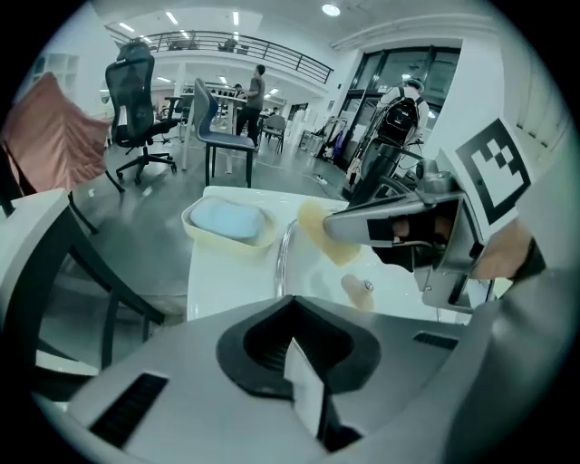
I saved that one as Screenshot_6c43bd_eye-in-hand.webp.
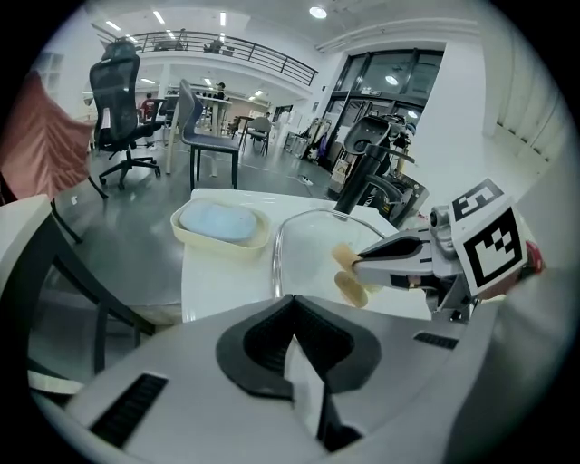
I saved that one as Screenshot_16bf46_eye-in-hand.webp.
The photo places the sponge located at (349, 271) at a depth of 18.7 cm.
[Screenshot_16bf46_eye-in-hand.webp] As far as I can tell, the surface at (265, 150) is 271.5 cm from the camera.
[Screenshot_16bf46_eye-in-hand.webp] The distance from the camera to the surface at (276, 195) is 27.0 cm.
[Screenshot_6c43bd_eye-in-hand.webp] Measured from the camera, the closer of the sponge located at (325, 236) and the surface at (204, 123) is the sponge located at (325, 236).
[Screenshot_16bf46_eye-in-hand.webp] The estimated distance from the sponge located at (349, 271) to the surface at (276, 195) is 19.3 cm.
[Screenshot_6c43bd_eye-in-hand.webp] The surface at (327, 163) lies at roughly 358.6 cm from the camera.
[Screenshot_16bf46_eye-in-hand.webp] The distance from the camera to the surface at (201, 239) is 11.8 cm.
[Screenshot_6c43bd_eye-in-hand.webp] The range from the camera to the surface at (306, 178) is 199.6 cm.
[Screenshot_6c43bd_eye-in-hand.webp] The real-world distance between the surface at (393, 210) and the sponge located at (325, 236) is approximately 8.4 cm.
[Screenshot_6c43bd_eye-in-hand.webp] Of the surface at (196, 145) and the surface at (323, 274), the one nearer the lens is the surface at (323, 274).
